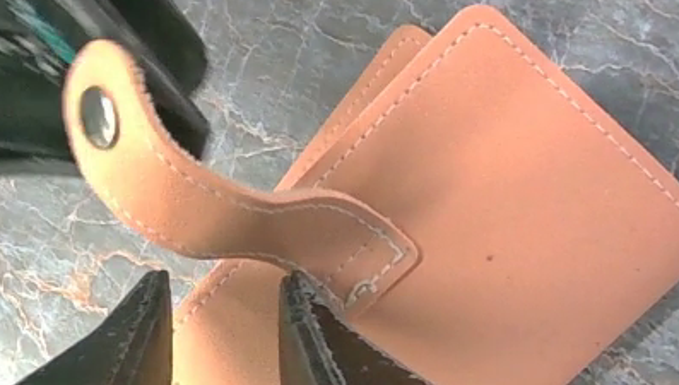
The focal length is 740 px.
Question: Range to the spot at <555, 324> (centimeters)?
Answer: 15 centimeters

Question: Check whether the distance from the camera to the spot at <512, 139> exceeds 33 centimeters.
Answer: No

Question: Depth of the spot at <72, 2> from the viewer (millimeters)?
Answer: 108 millimeters

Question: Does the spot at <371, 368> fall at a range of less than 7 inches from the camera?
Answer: Yes

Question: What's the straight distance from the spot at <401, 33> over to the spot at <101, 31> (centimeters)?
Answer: 10 centimeters

